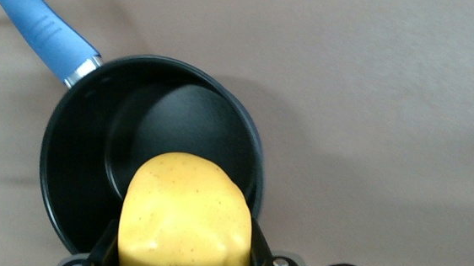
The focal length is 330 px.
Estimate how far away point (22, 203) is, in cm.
35.4
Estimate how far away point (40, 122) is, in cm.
34.4
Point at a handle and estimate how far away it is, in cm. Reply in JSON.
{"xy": [64, 50], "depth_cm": 23.9}
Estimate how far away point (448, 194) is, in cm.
25.2
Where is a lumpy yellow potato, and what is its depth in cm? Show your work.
Location: (184, 231)
Edges: (118, 232), (250, 238)
Size in the image = √((250 − 118)² + (238 − 232)²) = 132 px
Actual size ≈ 5.0 cm
Depth = focal length × actual size / size in the image = 330 × 5.0 / 132 = 12.5 cm
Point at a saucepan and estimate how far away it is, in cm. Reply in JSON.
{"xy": [130, 109], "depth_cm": 30.7}
